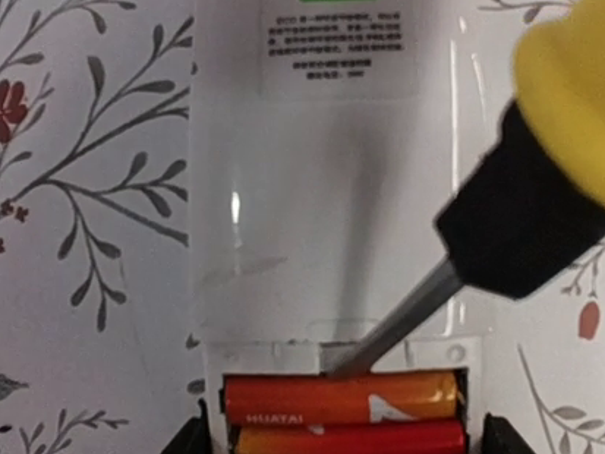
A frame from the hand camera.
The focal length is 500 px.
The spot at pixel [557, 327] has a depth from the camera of 10cm.
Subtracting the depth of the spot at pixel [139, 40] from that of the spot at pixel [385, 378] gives -2cm.
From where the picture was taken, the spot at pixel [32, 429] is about 11cm away.
